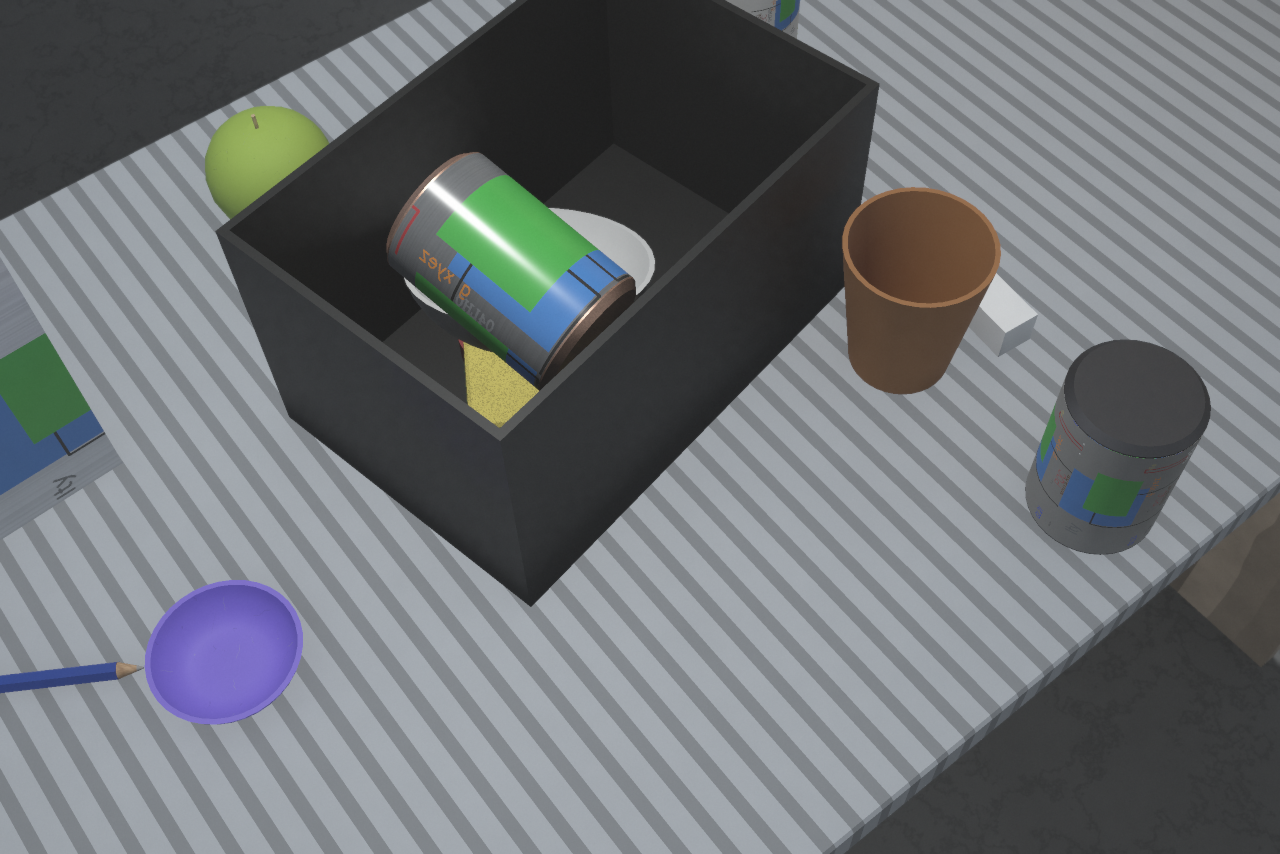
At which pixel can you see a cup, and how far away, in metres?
(916, 267), 0.882 metres

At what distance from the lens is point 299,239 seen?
79.2cm

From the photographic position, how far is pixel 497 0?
1.089 metres

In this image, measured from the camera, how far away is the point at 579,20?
887mm

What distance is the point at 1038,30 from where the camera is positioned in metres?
1.059

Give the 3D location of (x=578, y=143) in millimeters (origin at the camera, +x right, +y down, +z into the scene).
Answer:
(-41, -188, 965)

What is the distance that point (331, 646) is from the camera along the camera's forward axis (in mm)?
800

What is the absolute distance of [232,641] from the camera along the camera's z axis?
799 millimetres

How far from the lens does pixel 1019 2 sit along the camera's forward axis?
3.529 ft

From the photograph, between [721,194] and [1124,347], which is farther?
[721,194]

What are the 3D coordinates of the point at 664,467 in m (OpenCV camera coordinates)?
(0.014, 0.024, 0.855)

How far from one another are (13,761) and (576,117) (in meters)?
0.507

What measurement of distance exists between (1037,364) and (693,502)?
23.3 cm

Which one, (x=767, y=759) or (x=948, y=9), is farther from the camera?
(x=948, y=9)

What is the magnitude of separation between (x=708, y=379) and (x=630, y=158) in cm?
22.8

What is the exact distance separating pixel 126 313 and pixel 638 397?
37.1 centimetres

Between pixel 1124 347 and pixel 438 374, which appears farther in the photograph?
pixel 438 374

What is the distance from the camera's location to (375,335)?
2.955 feet
